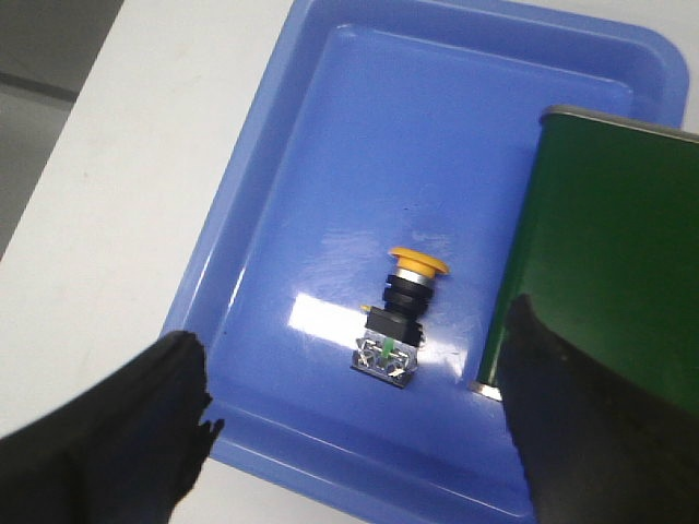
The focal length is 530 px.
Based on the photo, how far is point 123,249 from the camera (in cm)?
37.2

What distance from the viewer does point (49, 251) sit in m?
0.380

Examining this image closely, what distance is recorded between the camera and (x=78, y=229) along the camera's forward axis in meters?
0.382

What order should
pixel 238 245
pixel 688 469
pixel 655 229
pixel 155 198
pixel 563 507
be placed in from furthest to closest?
1. pixel 155 198
2. pixel 238 245
3. pixel 655 229
4. pixel 563 507
5. pixel 688 469

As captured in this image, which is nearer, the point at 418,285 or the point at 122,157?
the point at 418,285

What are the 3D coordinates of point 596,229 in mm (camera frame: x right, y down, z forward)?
(123, -4, 268)

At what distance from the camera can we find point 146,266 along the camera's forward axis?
366 millimetres

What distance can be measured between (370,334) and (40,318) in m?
0.231

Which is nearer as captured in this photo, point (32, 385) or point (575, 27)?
point (575, 27)

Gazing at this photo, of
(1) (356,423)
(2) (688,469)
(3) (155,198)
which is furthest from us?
(3) (155,198)

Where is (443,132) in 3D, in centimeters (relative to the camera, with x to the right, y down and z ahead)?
(6.3, -7.0, 35.9)

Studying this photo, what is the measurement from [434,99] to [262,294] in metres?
0.175

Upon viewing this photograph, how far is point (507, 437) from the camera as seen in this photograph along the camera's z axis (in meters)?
0.308

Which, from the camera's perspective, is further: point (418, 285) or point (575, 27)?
point (575, 27)

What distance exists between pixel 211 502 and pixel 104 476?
27.4 centimetres

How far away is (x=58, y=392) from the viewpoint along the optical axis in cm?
35.3

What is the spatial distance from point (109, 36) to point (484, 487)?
420mm

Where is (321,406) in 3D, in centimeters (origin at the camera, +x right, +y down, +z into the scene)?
(-1.8, 10.3, 32.6)

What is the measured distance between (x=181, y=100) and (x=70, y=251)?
0.133 meters

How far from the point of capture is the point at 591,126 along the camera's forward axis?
280mm

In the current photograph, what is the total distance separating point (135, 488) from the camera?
8.6 centimetres

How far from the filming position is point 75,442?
6.9 cm
